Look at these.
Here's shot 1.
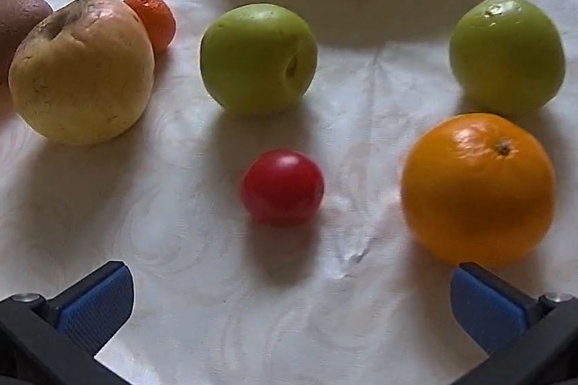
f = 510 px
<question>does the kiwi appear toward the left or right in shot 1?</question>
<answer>Left</answer>
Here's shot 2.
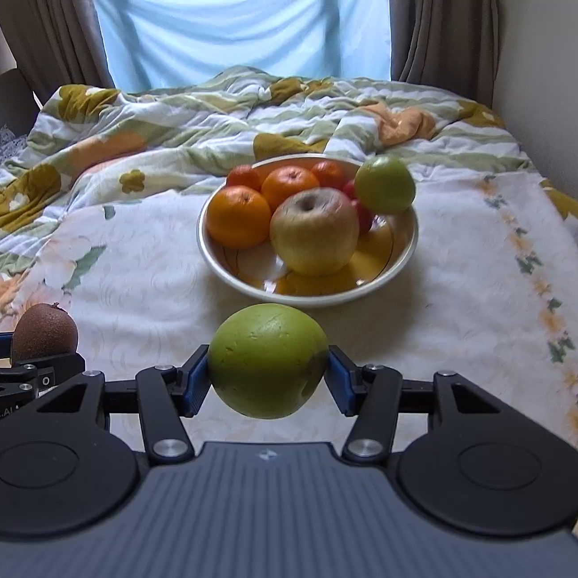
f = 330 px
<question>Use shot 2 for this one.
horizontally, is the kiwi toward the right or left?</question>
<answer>Left</answer>
